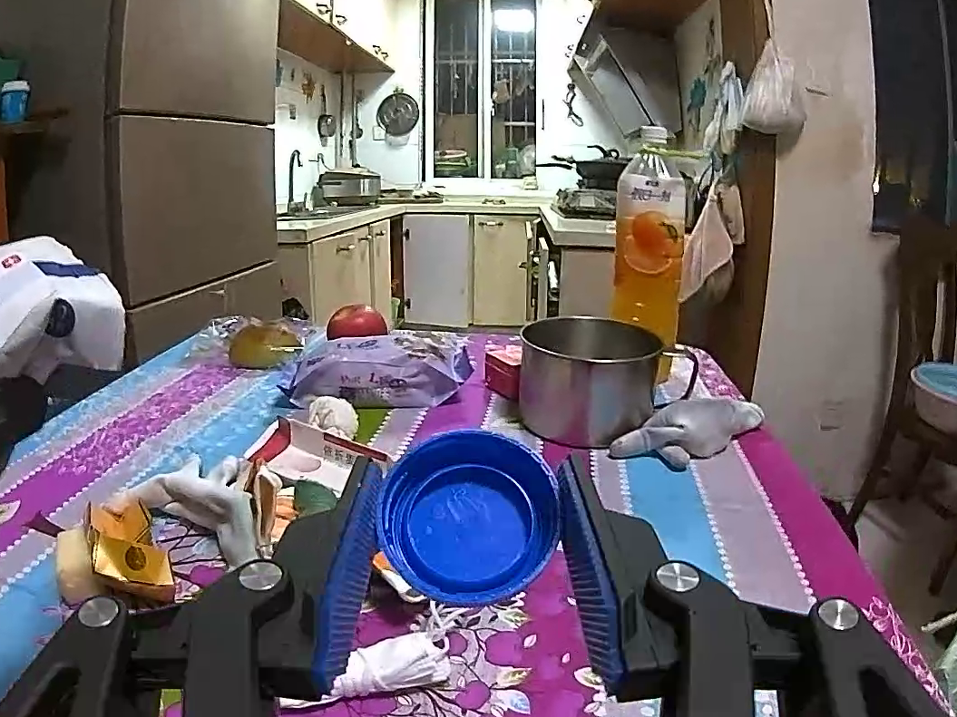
**how long is the purple tissue pack located at (380,377) actually, not in the image**
19.4 cm.

**Which is nearer to us in this shot, the knotted white wad located at (394,667) or the torn carton located at (317,450)?**
The knotted white wad.

**Which is closer: the orange crumpled wrapper located at (122,549), the blue plastic lid located at (471,518)?**
The blue plastic lid.

